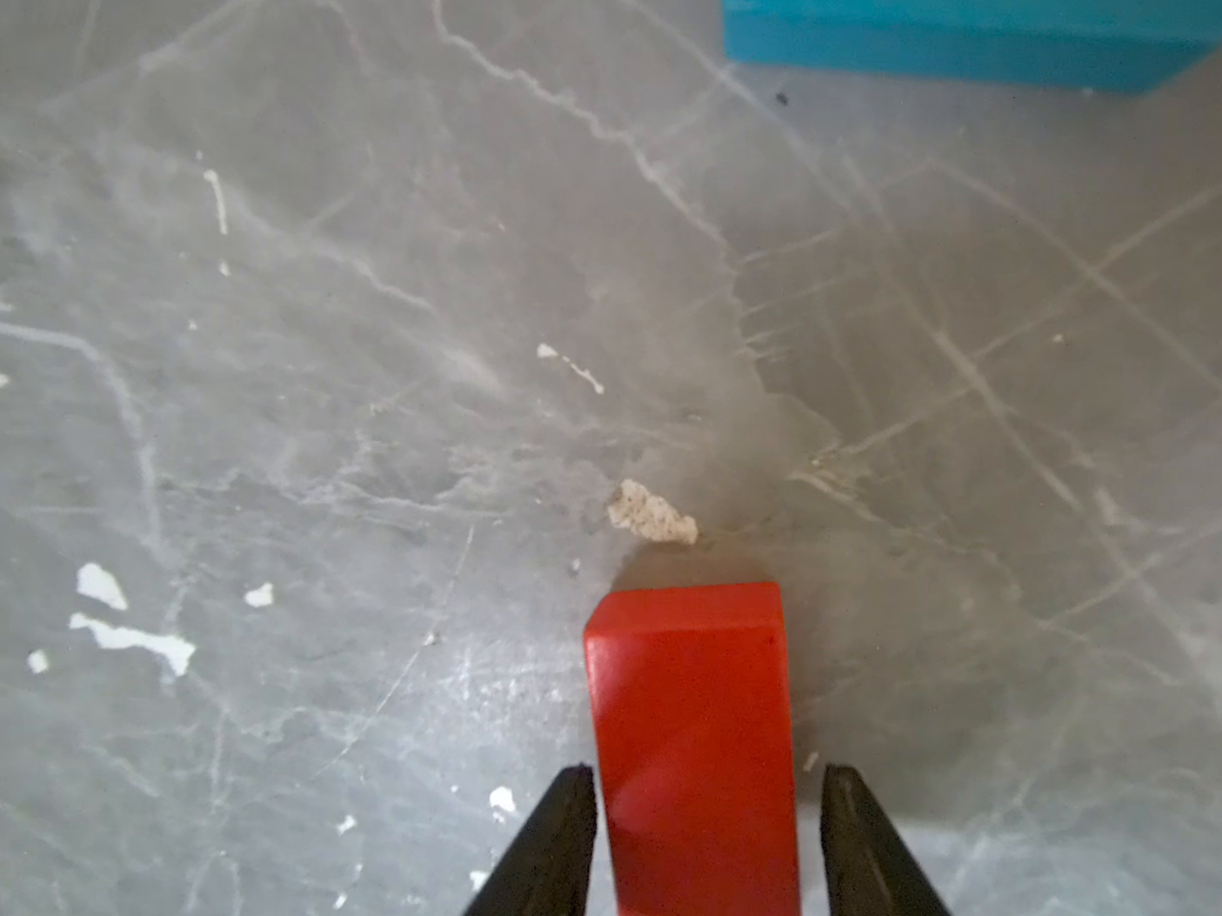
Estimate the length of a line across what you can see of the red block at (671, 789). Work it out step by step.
Physical size ≈ 2.7 cm
Opposite edges: (604, 794), (794, 782)
Size in pixels = √((794 - 604)² + (794 - 782)²) = 190 px
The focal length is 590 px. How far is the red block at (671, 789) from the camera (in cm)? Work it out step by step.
Distance = focal length × physical size / size in pixels = 590 × 2.7 / 190 = 8.4 cm
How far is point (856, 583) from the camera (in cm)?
9.7
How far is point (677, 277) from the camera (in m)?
0.091
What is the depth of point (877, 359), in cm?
9.1
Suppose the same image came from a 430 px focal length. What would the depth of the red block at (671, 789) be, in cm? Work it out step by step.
Distance = focal length × physical size / size in pixels = 430 × 2.7 / 190 = 6.1 cm
